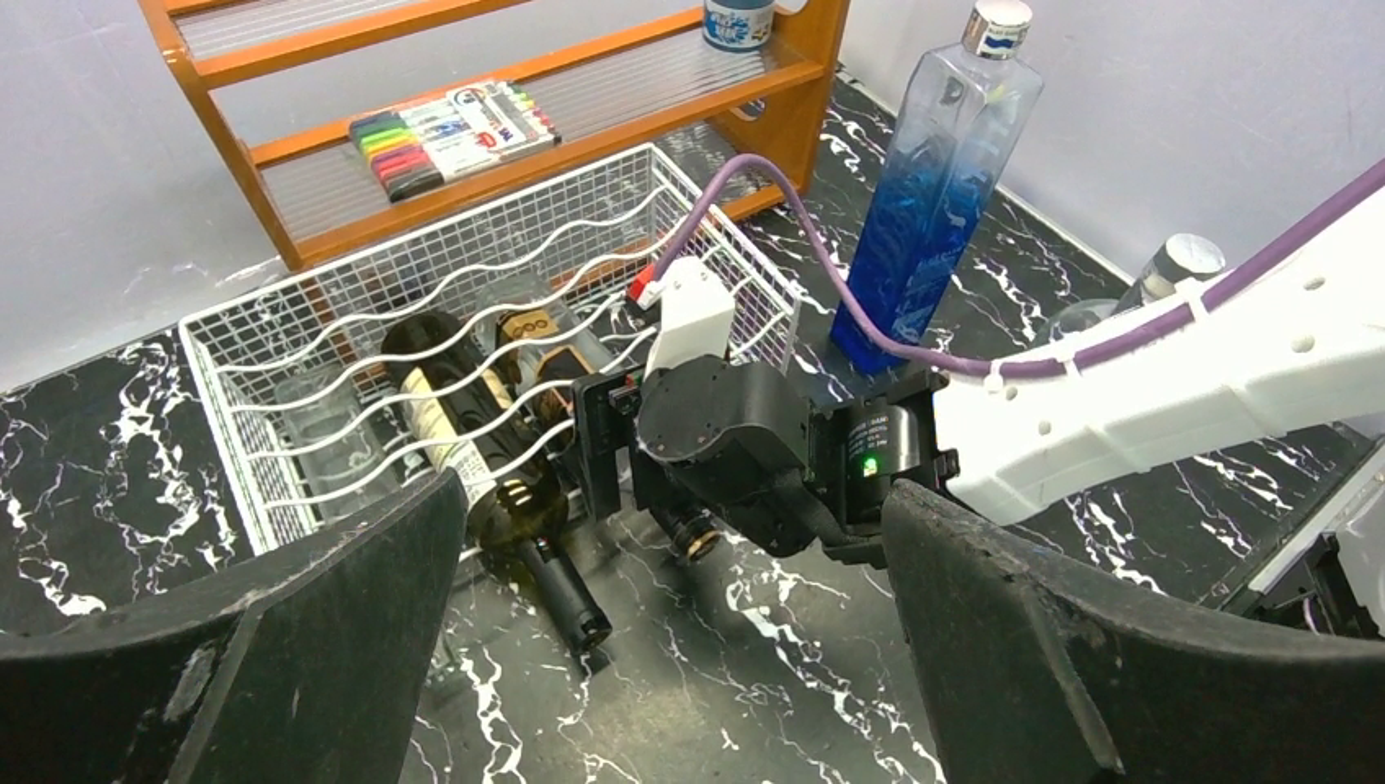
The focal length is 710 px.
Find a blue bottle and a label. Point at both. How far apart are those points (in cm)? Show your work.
Blue bottle: at (974, 89), depth: about 41.5 cm
Label: at (734, 36), depth: about 63.9 cm
Difference in the image plane: about 19.2 cm
Depth difference = 63.9 - 41.5 = 22.4 cm
Distance = sqrt(difference in the image plane^2 + depth difference^2) = sqrt(19.2^2 + 22.4^2) = 29.5 cm
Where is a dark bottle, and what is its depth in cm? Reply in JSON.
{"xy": [516, 515], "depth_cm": 48.4}
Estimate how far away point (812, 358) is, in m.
0.647
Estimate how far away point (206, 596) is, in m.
0.081
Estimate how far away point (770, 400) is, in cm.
31.8
